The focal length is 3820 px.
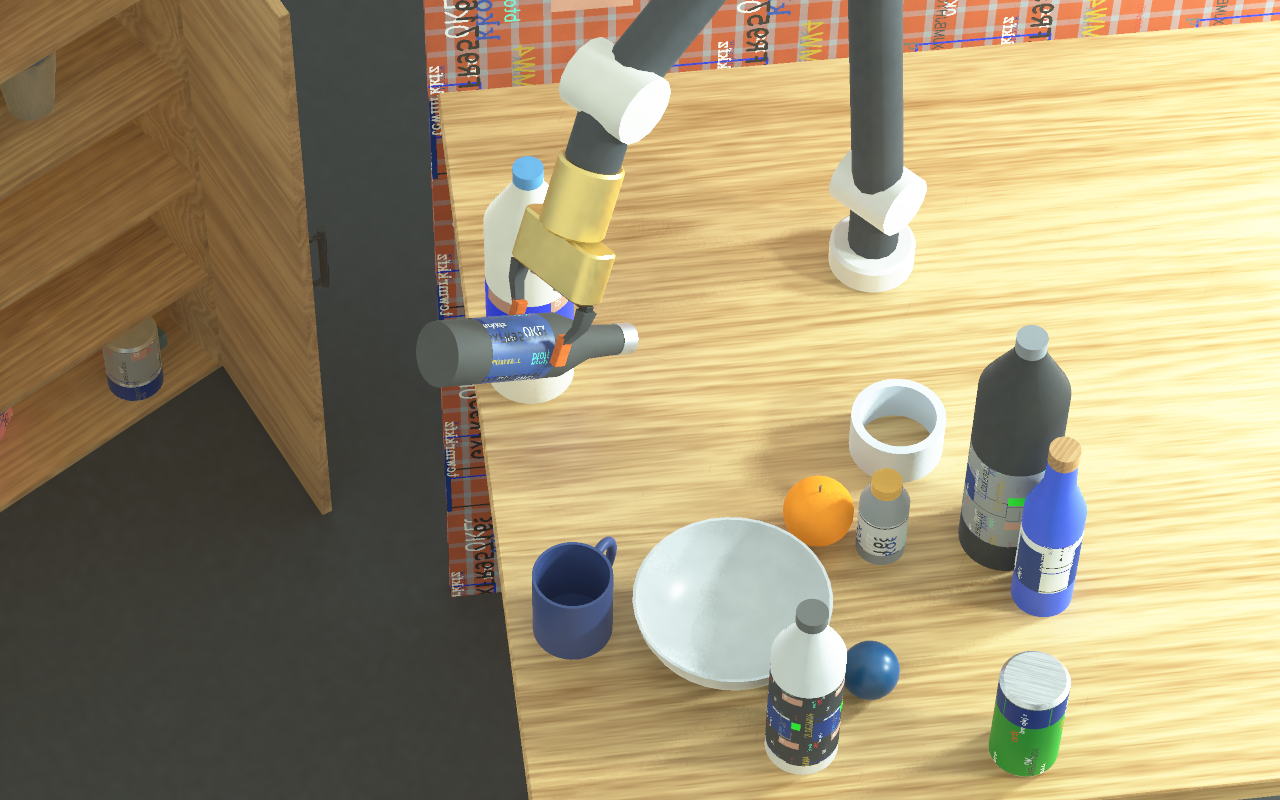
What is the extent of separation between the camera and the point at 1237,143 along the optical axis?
4.092 m

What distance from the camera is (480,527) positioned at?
4.759 metres

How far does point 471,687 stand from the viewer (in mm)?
4786

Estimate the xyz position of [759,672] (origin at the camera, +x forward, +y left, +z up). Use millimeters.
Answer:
(3660, -114, -261)

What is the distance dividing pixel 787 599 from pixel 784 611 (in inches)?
0.48

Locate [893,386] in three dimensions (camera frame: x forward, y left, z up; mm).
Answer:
(3823, -253, 14)

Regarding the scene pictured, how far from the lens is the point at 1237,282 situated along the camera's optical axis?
3974 mm

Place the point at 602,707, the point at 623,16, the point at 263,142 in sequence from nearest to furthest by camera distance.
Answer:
1. the point at 602,707
2. the point at 623,16
3. the point at 263,142

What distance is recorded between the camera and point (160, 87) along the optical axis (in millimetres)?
4638

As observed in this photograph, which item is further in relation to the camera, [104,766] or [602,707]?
[104,766]

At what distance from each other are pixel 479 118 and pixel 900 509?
71.6 cm

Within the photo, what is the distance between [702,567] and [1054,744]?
0.391 meters

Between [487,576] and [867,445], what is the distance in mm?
1157

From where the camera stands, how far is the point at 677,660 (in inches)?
143.97

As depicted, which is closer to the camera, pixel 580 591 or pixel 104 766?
pixel 580 591

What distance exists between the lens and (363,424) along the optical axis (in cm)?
503.7

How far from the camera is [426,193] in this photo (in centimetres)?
528.4
